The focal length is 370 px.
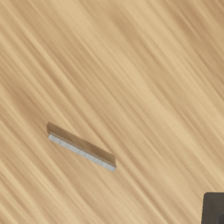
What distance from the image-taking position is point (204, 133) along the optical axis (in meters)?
0.197

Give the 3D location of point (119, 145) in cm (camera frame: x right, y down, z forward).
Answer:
(0.4, 1.8, 19.7)

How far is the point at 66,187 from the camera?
20.1 centimetres

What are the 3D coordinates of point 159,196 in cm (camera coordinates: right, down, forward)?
(2.5, 4.5, 20.3)

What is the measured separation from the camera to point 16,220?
8.03 inches

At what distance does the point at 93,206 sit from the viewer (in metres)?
0.203

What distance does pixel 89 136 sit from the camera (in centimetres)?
19.5

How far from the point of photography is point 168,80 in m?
0.191

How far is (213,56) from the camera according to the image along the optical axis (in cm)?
18.9

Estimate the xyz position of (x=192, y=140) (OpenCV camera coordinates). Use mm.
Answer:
(42, 15, 197)

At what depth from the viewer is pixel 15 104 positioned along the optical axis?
0.627ft

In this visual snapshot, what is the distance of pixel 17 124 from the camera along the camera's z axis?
0.633 feet
